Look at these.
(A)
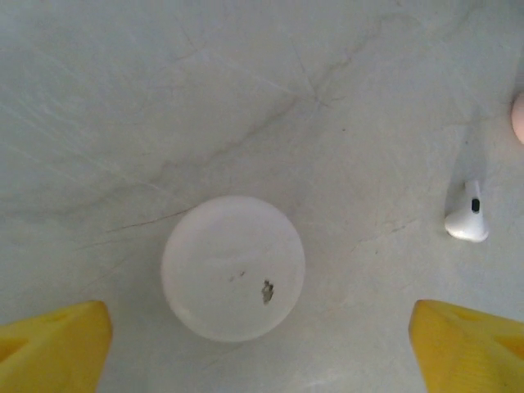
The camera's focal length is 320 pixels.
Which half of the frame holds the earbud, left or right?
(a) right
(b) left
a
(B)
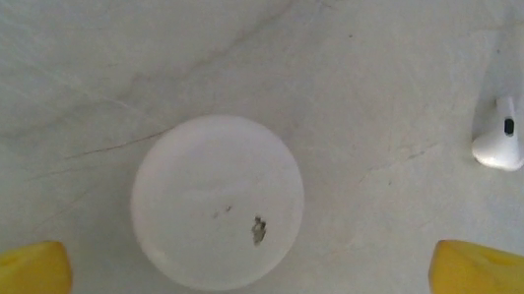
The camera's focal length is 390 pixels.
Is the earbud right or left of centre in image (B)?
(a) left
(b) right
b
